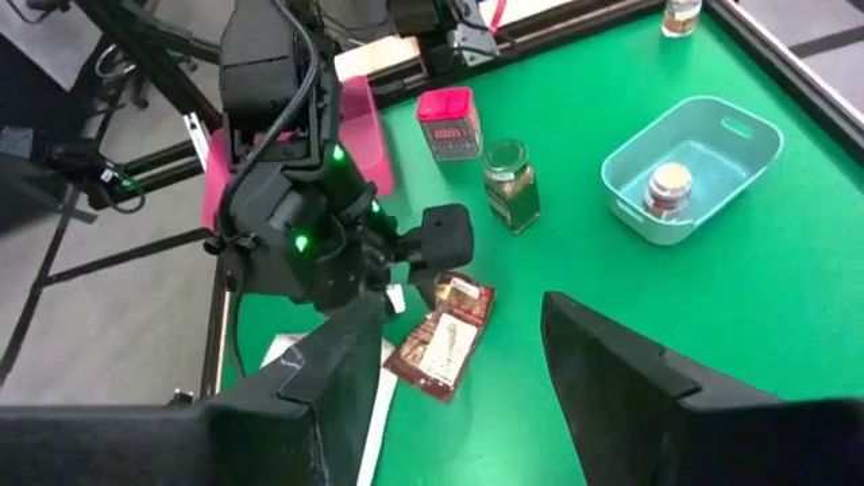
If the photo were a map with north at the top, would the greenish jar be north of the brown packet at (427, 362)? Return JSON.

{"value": "yes"}

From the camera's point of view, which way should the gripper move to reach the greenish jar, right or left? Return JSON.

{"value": "right"}

